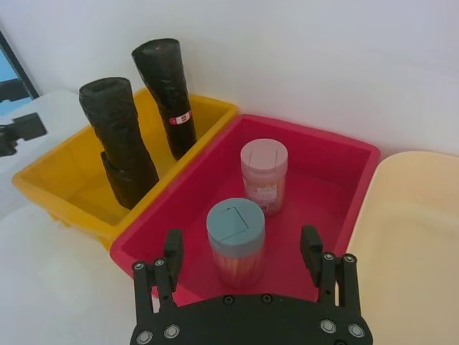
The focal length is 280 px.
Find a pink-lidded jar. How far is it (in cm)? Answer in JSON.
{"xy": [263, 172], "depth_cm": 28.4}
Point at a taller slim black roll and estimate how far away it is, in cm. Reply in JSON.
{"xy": [164, 93], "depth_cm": 33.9}
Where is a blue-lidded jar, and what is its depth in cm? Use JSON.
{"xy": [236, 241], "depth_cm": 22.2}
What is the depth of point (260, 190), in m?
0.301
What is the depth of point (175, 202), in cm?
29.3
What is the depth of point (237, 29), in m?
0.329
